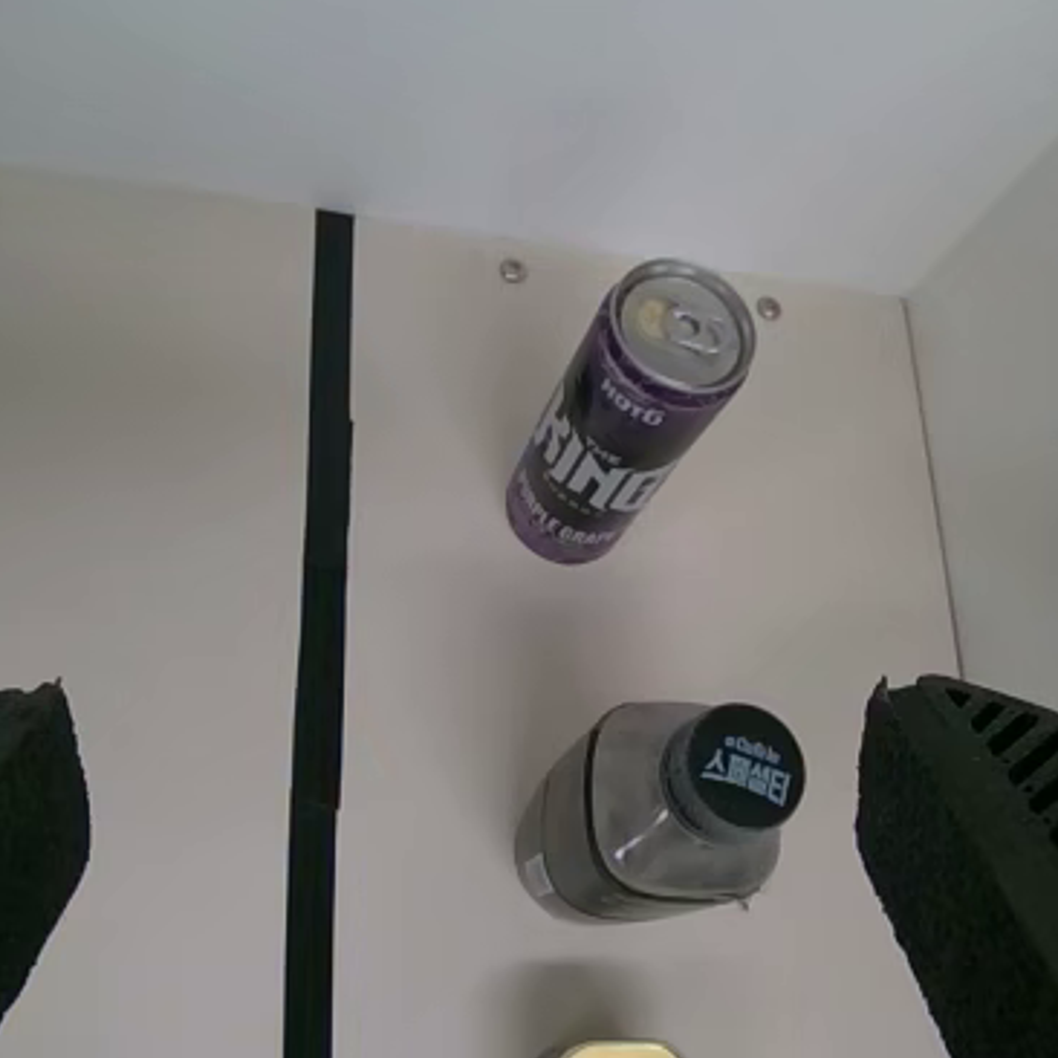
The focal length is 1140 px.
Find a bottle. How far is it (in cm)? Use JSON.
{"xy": [663, 807], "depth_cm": 34.4}
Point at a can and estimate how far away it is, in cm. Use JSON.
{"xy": [663, 354], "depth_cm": 39.2}
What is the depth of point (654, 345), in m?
0.393
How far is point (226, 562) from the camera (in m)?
0.481
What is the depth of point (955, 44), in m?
0.474
